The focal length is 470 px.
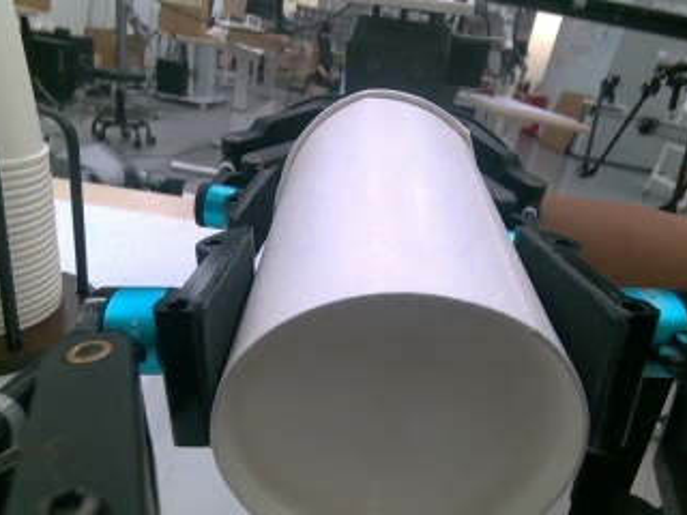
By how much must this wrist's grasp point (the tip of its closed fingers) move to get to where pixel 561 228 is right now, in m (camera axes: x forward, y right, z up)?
(0.205, 0.140, 0.027)

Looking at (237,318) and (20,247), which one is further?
(20,247)

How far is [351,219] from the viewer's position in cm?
8.6

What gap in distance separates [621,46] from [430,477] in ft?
14.400

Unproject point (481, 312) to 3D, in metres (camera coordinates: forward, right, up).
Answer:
(0.066, 0.020, -0.008)

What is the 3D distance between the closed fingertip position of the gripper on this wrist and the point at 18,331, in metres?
0.236

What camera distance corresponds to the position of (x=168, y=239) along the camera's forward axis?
17.38 inches

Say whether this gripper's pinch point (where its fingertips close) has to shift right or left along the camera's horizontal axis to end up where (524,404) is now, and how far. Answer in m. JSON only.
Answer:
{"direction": "right", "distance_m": 0.019}

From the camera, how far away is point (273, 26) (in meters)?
2.650

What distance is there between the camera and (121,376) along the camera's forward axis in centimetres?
6.3

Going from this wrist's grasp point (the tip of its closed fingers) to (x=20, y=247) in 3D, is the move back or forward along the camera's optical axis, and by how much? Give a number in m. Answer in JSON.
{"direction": "forward", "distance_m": 0.137}

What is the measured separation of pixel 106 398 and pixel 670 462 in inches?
3.14

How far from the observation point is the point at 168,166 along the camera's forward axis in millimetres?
2714

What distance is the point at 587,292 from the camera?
0.078 m

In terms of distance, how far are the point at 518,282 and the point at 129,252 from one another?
391 mm

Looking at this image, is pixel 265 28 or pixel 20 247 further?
pixel 265 28

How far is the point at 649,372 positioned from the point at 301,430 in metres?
0.056

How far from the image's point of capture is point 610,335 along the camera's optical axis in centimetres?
7.1

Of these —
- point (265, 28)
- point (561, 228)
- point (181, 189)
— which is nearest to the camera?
point (561, 228)

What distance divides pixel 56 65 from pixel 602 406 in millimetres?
4367

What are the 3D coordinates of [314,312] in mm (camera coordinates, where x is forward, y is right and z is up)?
(68, -4, -8)

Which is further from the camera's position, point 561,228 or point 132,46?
point 132,46

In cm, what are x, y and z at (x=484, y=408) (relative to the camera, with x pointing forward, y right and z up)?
(7.4, 2.2, -2.4)

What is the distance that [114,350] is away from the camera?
0.068m

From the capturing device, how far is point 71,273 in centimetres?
35.8

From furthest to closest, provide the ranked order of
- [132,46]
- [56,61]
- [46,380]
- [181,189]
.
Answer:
[132,46] → [56,61] → [181,189] → [46,380]
